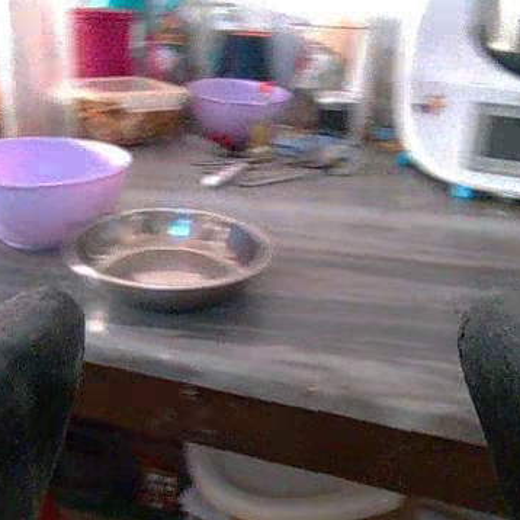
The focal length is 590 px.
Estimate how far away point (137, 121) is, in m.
0.70
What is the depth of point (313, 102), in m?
0.71
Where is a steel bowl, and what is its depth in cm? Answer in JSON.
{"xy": [170, 250], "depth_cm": 41.7}
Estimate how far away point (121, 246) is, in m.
0.42
